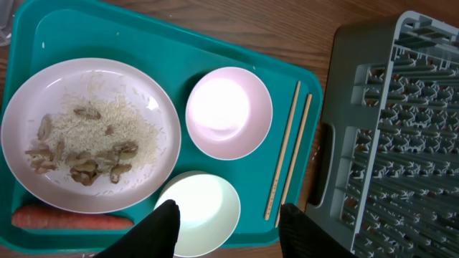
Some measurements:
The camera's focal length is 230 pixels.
- Should the camera swing left or right to bring the plate at [84, 78] toward the centre of the view?
- Left
- Which way should the teal tray at [80, 28] be pushed to move it toward the middle of the photo, left or right?
- Right
- Is more or less of the teal tray at [80, 28] found on the photo's left half than on its right half?
- More
